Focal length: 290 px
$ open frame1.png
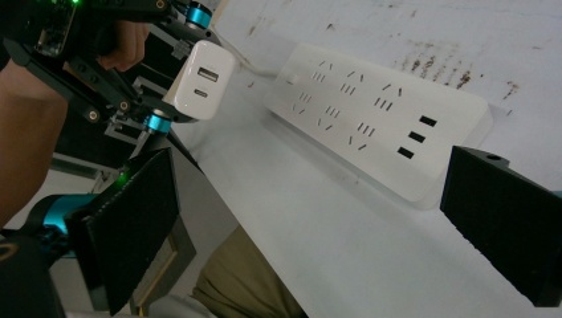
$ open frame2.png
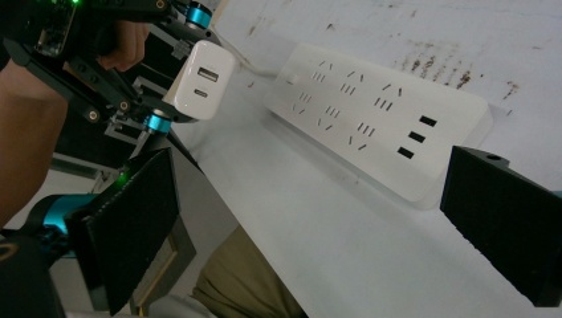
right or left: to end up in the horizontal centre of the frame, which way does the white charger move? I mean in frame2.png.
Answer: right
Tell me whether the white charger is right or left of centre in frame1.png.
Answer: left
